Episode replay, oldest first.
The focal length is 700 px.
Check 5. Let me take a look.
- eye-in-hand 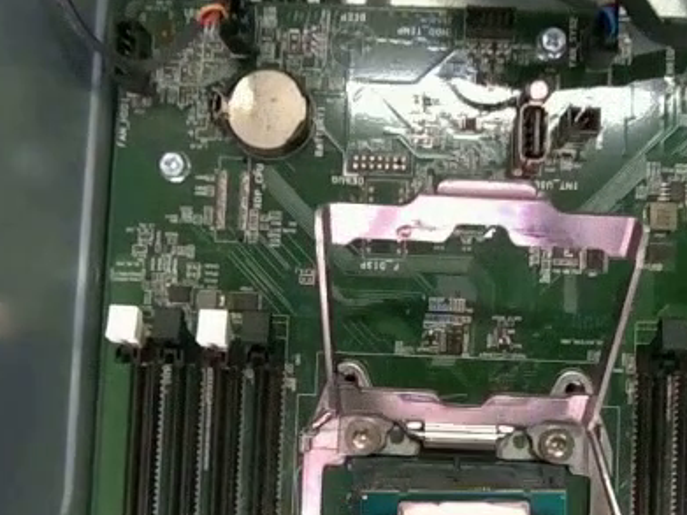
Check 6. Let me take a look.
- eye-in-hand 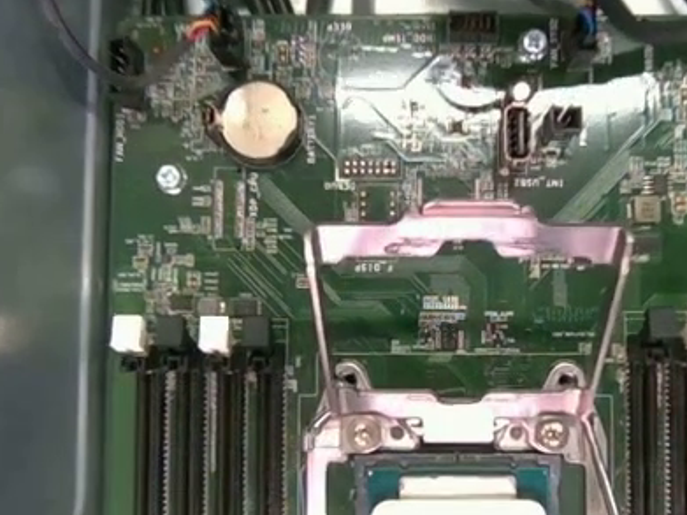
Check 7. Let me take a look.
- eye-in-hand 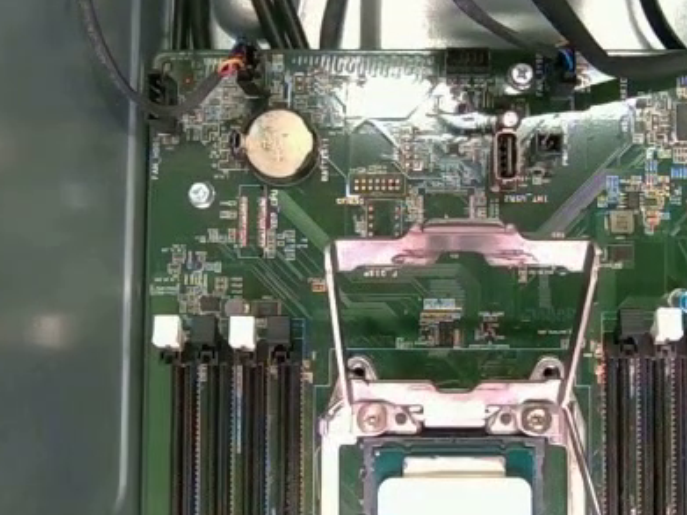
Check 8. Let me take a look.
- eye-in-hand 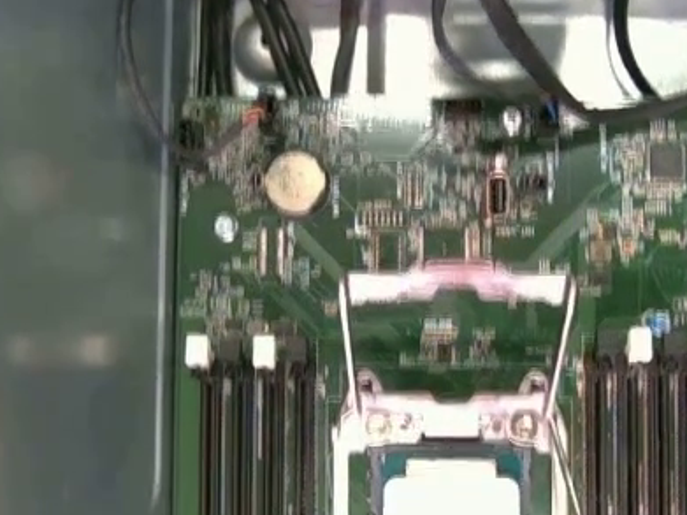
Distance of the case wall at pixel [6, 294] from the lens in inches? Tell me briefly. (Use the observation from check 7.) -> Approximately 5.9 inches.
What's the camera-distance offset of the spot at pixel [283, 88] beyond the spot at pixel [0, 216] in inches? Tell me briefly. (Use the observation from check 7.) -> 2.6 inches, approximately.
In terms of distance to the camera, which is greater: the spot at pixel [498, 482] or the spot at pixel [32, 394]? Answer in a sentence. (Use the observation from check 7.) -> The spot at pixel [498, 482] lies farther out.
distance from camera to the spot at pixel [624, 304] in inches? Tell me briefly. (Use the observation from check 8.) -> About 8.6 inches from the camera.
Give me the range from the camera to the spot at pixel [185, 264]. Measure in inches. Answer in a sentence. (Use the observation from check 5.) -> It's roughly 7.1 inches from the lens.
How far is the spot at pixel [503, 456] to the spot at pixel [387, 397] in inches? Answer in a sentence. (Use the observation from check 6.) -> I'd say 1.3 inches.
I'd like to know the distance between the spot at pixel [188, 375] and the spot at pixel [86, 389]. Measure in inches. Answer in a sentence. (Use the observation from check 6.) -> It comes to 1.0 inches.
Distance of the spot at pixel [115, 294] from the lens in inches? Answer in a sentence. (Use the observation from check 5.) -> It's 7.2 inches away.
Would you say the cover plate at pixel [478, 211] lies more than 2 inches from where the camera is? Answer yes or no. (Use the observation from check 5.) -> Yes.
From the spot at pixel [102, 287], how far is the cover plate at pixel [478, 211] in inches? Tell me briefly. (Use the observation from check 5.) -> roughly 4.1 inches
